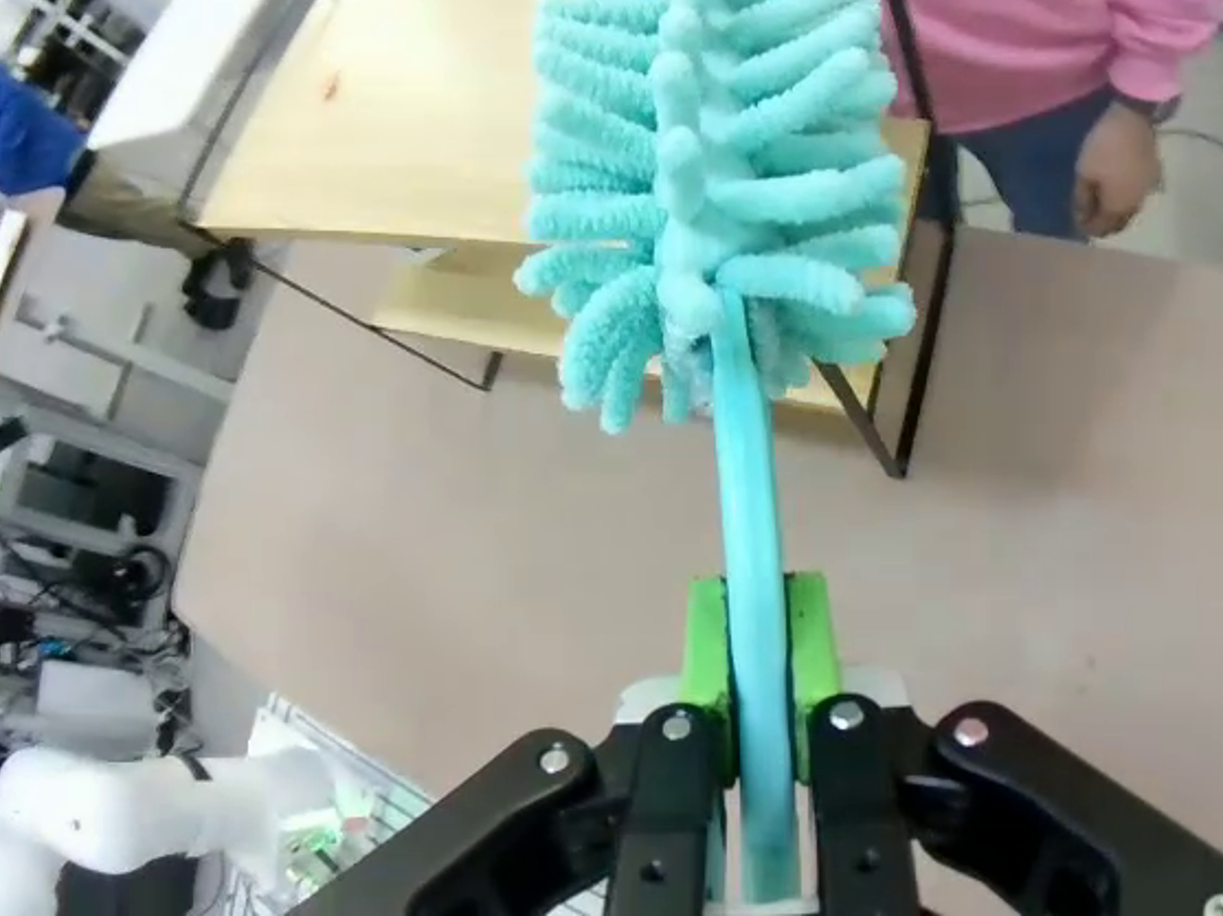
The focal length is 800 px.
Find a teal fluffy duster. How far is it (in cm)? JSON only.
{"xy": [716, 163], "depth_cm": 12.4}
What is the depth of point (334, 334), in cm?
84.2
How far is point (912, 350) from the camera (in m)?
0.572
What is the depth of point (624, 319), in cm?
13.7
